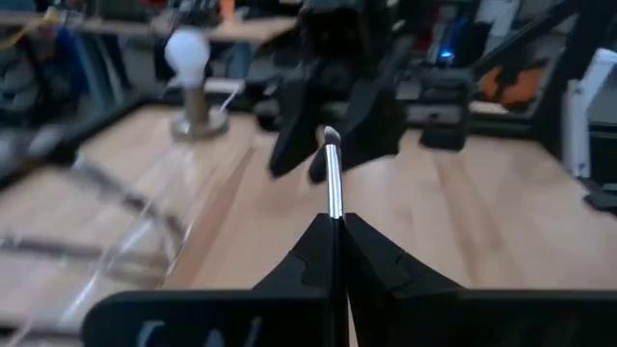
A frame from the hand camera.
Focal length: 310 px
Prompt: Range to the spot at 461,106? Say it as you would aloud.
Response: Twenty-one centimetres.

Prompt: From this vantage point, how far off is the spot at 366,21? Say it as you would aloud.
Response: Twenty-one centimetres.

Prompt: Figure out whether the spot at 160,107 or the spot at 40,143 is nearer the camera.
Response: The spot at 40,143.

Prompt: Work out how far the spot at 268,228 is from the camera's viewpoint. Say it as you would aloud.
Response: Thirty-three centimetres.

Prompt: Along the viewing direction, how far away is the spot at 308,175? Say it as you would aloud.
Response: Twenty centimetres.

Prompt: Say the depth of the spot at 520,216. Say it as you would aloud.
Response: Thirty-six centimetres.

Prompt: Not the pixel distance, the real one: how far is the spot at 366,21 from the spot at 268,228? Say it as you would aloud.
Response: Twenty-two centimetres.

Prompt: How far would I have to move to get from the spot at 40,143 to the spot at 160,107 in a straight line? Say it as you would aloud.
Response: Forty centimetres.

